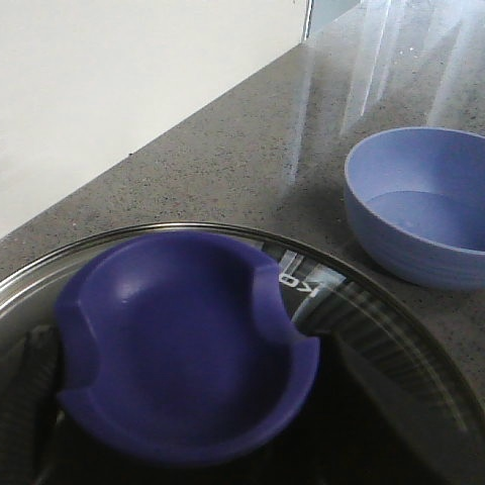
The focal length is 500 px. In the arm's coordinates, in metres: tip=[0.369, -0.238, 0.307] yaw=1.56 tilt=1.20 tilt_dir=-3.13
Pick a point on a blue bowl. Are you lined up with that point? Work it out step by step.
Blue bowl: at (186, 349)
Going straight down, the gripper lands at: (184, 364)
Error right in the image: about 0.001 m
Error up in the image: about 0.001 m
Image right, in the arm's axes = (cos(yaw), sin(yaw)) = (cos(1.56), sin(1.56)) = (0.011, 1.000)
Image up, in the arm's axes = (-sin(yaw), cos(yaw)) = (-1.000, 0.011)
Move = error right * image right + error up * image up = 0.001 * (0.011, 1.000) + 0.001 * (-1.000, 0.011) = (-0.001, 0.001) m
Target = tip + move = (0.369, -0.238) + (-0.001, 0.001) = (0.368, -0.237) m
Length of the move = sqrt((-0.001)^2 + 0.001^2) = 0.001 m
Lined up (within 0.02 m)? 0.001 < 0.02, so yes
